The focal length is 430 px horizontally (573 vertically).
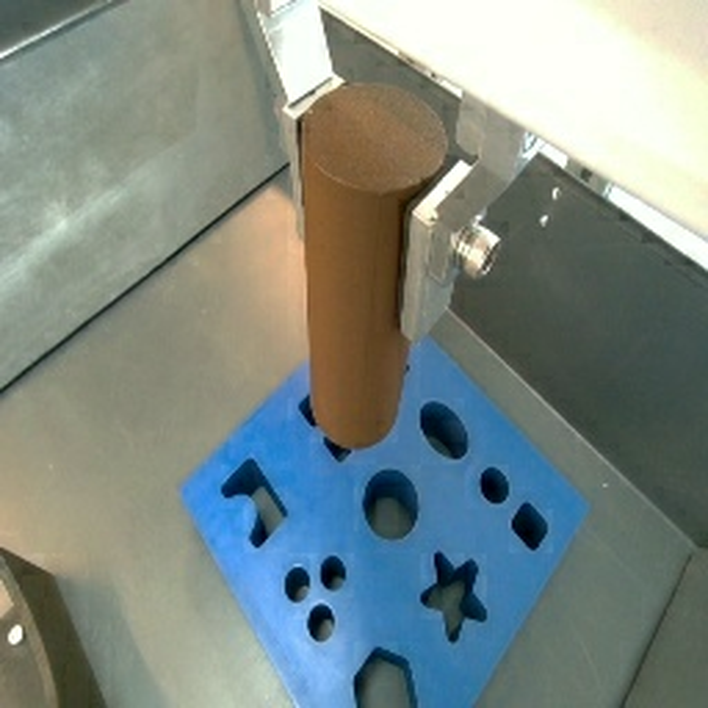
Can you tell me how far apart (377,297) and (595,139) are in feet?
0.22

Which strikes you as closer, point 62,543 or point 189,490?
point 189,490

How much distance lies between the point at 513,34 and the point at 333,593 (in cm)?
29.3

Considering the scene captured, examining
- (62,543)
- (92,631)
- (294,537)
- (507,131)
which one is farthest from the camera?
(62,543)

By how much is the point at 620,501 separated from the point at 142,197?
540 mm

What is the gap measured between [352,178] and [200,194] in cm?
46.2

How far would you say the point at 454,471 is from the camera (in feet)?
1.13

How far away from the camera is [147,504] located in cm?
39.0

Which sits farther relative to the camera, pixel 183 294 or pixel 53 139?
pixel 183 294

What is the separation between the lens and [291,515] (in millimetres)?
333

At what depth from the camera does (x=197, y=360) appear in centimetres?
45.2

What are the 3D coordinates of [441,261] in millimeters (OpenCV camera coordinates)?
(25, -18, 112)

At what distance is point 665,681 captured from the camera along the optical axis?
312 mm

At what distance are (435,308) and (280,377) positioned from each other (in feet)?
1.07

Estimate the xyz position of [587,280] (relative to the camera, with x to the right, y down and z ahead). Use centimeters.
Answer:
(19.1, -4.3, 33.9)

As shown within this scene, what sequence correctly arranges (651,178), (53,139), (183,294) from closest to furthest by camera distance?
1. (651,178)
2. (53,139)
3. (183,294)

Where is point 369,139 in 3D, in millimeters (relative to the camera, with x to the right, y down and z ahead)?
(6, -43, 116)

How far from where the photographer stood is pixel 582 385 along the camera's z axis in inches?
15.19

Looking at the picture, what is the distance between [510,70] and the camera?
76mm

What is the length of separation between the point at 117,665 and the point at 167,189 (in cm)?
36.7

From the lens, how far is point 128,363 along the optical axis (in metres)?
0.45

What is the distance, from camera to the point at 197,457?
0.41 m
